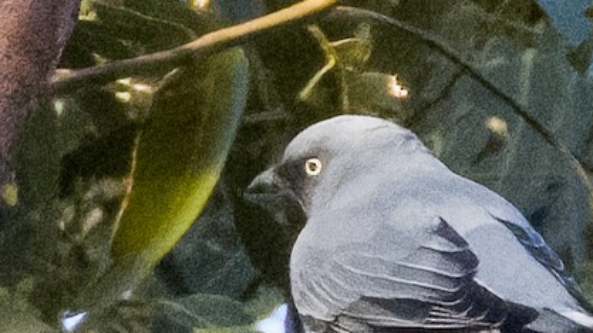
- camera range to the green leaf at pixel x=178, y=160 (cm): 91.8
- the gray bird depth from viewpoint (cm): 94.8
- point x=542, y=123 range from camera (cm): 110.5
- point x=202, y=110 z distance from camera (cm): 92.1
- point x=518, y=326 distance from lens (cm): 87.4
